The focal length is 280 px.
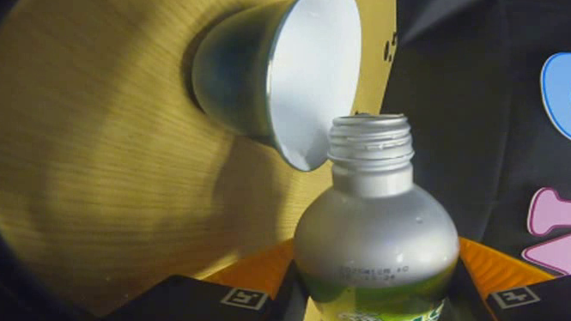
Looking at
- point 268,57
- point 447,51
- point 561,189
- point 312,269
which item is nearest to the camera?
point 268,57

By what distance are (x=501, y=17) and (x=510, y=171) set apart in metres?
0.383

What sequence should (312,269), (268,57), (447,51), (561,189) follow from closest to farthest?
1. (268,57)
2. (312,269)
3. (561,189)
4. (447,51)

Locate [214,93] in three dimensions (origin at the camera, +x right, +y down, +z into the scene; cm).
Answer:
(-2.6, -2.5, 8.8)

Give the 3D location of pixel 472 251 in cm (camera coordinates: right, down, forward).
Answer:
(8.0, 5.1, 9.4)

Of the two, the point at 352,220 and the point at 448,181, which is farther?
the point at 448,181

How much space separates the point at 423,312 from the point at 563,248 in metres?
0.514

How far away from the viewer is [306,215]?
0.105 meters

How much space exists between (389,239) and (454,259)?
0.034m

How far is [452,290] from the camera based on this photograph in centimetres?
8.9

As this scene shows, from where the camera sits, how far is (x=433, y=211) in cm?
8.5

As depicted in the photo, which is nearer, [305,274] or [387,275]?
[387,275]

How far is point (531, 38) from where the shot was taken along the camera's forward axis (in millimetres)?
321

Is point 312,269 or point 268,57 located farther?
point 312,269

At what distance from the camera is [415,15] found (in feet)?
1.639

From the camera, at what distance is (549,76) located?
1.036ft

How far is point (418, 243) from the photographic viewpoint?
78 millimetres

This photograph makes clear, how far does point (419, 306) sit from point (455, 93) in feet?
1.783

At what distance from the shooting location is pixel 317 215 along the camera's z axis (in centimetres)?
9.9

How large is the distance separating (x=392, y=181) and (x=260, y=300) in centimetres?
6.7

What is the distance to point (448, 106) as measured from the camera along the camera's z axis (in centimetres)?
47.6

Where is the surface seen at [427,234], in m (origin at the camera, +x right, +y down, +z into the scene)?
(0.046, 0.030, 0.080)

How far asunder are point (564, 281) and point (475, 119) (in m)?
0.504
